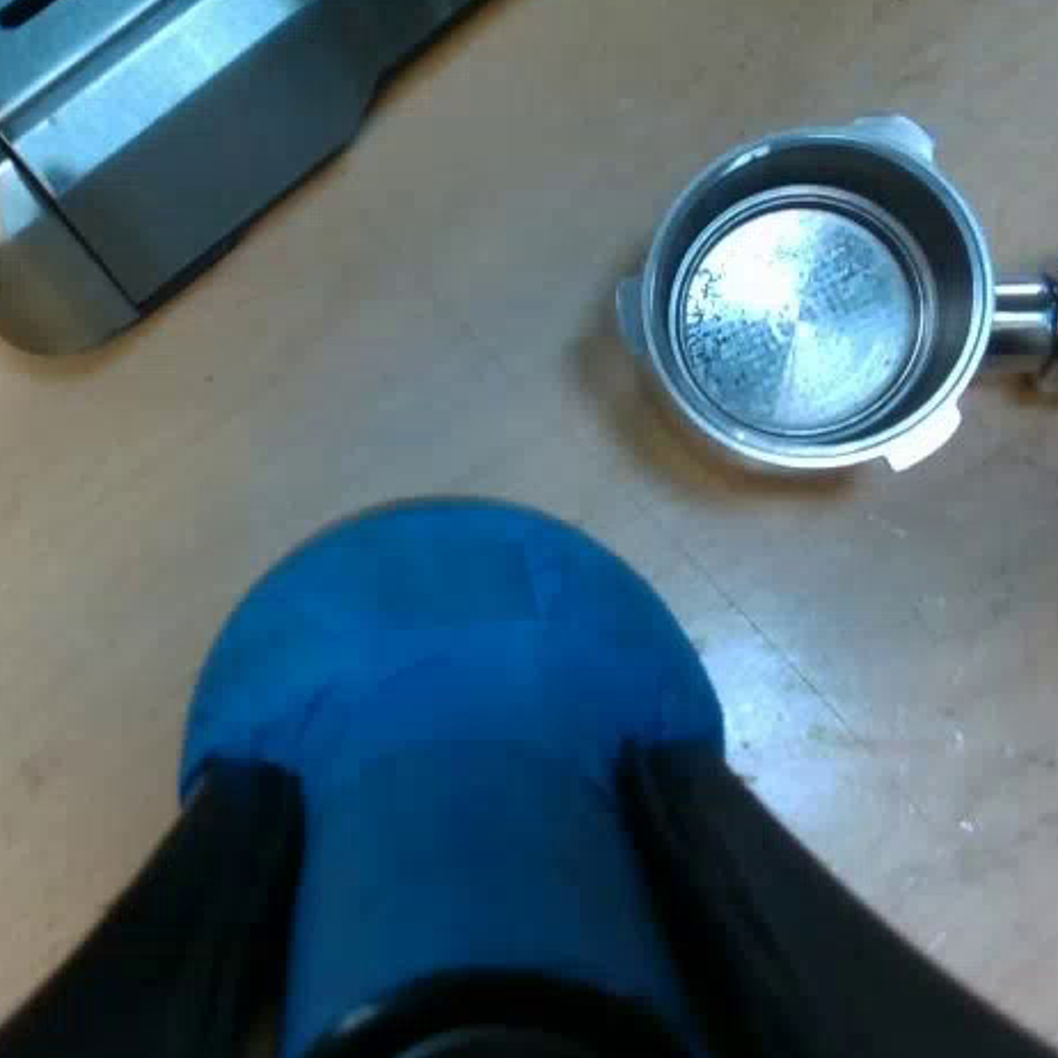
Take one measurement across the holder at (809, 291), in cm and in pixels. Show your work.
Actual span ≈ 6.1 cm
Opposite edges: (801, 129), (941, 447)
Span in pixels = √((941 − 801)² + (447 − 129)²) = 347 px
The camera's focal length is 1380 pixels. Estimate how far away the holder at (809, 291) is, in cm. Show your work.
Depth = focal length × actual span ÷ span in pixels = 1380 × 6.1 ÷ 347 = 24.3 cm
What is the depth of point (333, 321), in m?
0.287
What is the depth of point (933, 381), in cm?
24.6
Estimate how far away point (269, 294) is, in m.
0.289
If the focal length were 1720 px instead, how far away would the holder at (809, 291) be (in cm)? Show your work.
Depth = focal length × actual span ÷ span in pixels = 1720 × 6.1 ÷ 347 = 30.2 cm
